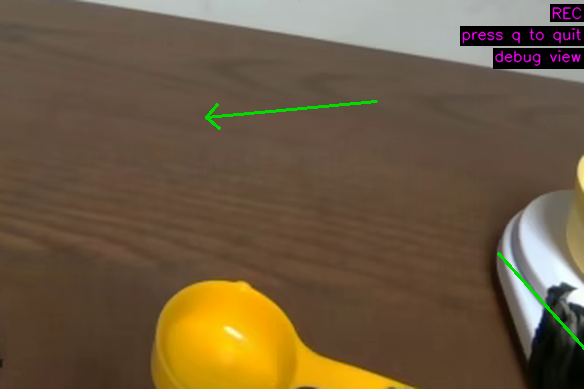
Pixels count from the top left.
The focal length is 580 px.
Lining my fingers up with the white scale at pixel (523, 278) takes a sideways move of 143 millimeters to the right.
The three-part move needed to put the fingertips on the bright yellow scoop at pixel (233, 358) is 15 millimeters to the left, 139 millimeters down and 123 millimeters forward.
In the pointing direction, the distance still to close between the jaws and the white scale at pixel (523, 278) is 183 millimeters.
